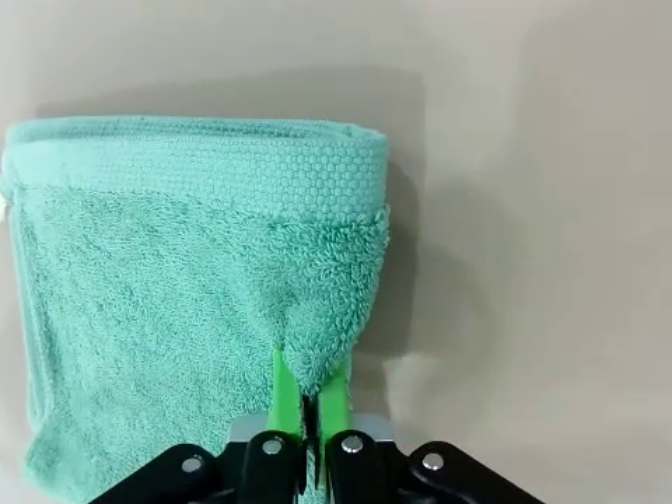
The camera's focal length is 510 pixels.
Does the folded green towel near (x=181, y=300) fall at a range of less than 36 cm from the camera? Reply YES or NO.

YES

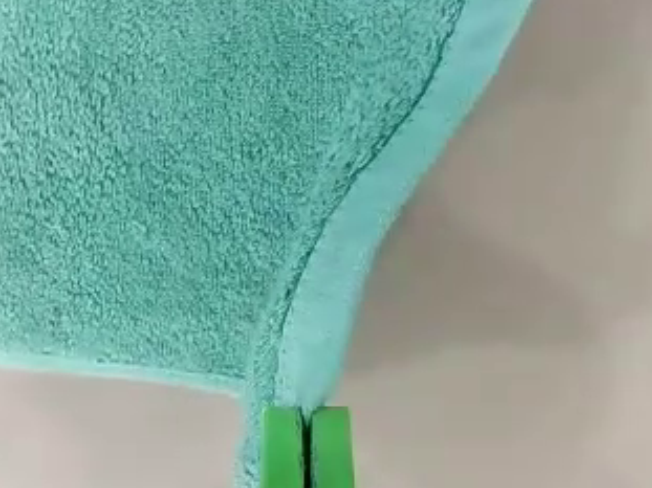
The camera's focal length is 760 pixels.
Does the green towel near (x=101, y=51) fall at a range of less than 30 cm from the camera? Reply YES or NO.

YES

